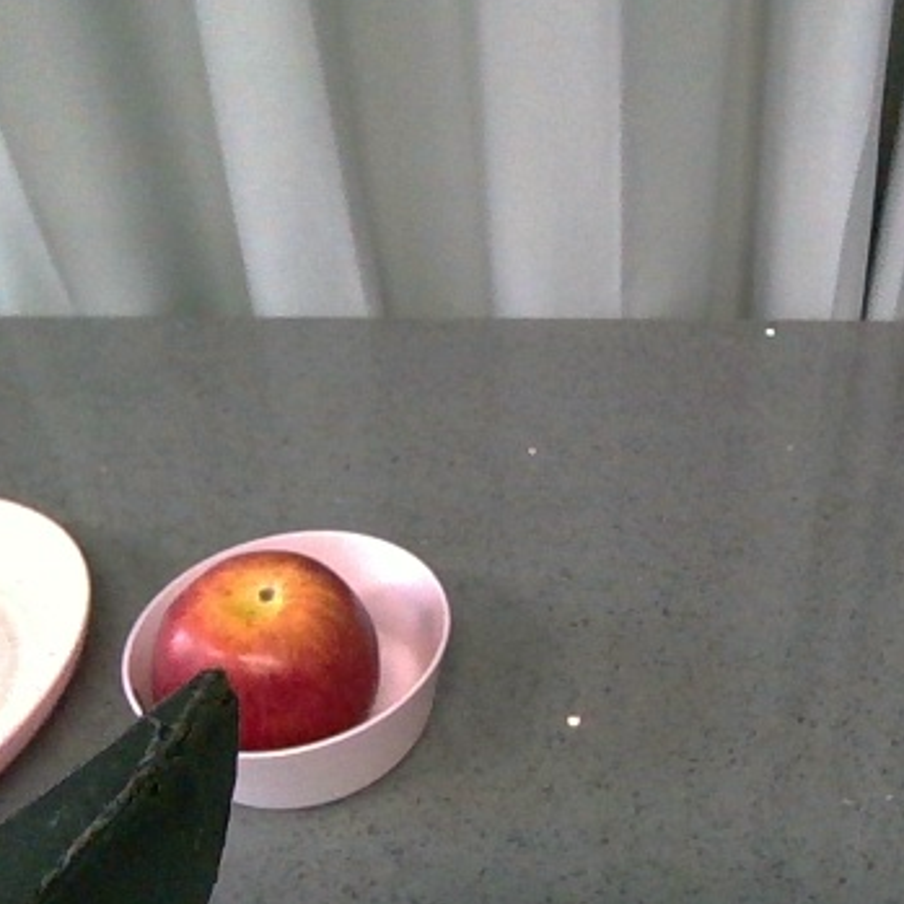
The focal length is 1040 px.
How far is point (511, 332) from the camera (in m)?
0.708
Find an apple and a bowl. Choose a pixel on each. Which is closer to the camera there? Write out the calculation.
Apple: at (270, 617), depth: about 35.6 cm
Bowl: at (397, 586), depth: about 42.1 cm
Depths: 35.6 < 42.1
Closer to the camera: apple
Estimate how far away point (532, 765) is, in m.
0.389
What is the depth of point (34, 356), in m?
0.673
